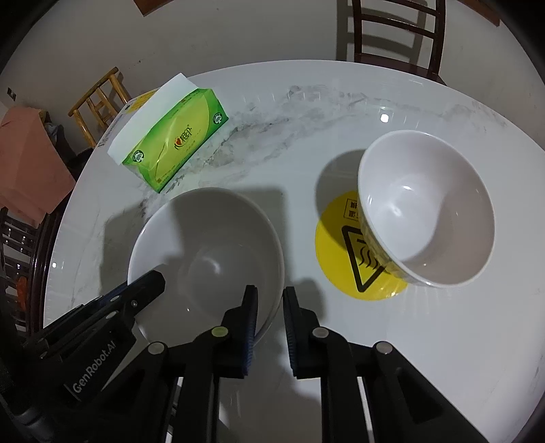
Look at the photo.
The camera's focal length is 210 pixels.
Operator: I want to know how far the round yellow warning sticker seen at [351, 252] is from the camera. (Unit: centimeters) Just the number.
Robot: 16.0
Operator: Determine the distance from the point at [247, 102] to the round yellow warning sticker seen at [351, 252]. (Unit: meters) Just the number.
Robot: 0.243
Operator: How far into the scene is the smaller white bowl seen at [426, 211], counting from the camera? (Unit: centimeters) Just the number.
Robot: 15.4
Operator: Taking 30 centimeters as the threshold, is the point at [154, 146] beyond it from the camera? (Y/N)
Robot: N
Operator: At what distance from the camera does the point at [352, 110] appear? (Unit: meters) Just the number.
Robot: 0.209
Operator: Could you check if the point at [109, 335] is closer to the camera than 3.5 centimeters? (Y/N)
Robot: N
